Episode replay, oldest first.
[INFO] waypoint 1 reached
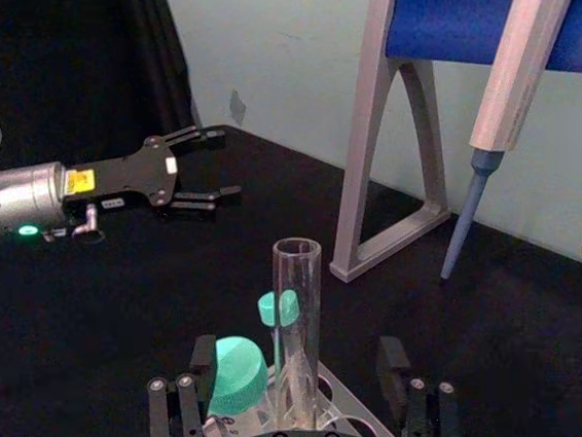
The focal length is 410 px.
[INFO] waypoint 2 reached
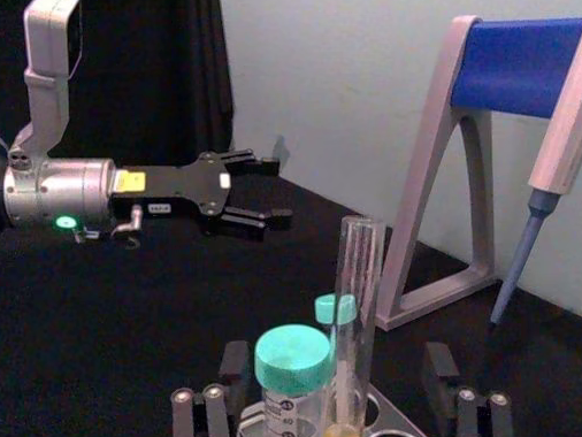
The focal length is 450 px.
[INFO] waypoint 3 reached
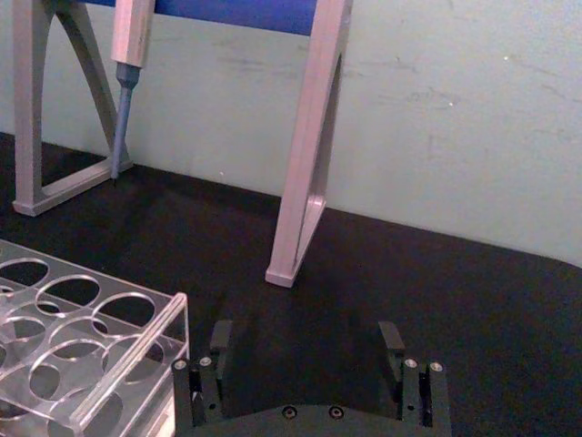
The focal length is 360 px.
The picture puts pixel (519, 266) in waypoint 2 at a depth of 0.294 m.
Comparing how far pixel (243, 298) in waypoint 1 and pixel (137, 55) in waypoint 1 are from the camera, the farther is pixel (137, 55) in waypoint 1.
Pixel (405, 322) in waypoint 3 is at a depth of 0.306 m.
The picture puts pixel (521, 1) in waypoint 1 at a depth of 0.208 m.
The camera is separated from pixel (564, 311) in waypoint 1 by 0.339 m.
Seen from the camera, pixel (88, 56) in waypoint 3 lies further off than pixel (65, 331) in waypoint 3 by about 0.205 m.
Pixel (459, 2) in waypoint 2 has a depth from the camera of 0.473 m.
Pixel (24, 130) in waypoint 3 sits 0.346 m from the camera.
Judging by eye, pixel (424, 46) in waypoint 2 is 0.527 m from the camera.
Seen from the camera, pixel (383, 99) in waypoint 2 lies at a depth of 0.607 m.
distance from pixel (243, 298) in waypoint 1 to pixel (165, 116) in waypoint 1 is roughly 0.666 m
